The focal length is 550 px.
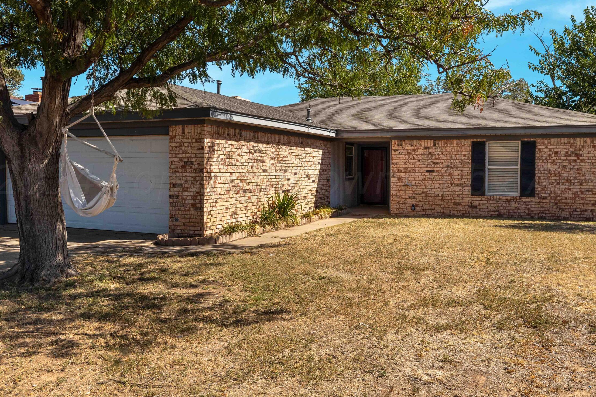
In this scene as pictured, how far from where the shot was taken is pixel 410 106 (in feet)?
65.2

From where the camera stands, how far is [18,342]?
16.8 ft

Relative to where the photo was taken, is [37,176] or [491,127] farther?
[491,127]

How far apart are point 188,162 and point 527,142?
33.2 feet

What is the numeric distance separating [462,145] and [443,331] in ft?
38.3

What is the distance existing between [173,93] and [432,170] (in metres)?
10.1

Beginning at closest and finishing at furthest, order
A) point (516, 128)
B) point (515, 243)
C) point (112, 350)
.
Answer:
1. point (112, 350)
2. point (515, 243)
3. point (516, 128)

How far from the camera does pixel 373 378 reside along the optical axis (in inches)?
174

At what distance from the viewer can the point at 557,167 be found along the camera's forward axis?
616 inches

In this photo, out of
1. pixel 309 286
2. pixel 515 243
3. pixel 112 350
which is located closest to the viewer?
pixel 112 350

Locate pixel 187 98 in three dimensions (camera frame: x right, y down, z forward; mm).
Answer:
(-2509, -2264, 12272)

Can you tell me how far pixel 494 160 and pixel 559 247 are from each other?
6.19 metres

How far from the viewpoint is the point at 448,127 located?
16189 mm

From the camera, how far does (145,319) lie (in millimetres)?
5917

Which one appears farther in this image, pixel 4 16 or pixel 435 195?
pixel 435 195

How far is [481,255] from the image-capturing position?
9.68 metres

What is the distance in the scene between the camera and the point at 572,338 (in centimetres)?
539

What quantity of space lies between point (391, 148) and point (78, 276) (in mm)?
11654

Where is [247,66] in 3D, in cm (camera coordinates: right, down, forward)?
(-82, -217, 888)

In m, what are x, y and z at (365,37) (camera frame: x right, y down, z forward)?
(0.99, -2.37, 8.00)

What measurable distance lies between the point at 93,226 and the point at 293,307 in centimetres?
808

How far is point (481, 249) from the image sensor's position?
1029cm

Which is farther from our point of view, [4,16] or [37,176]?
[4,16]
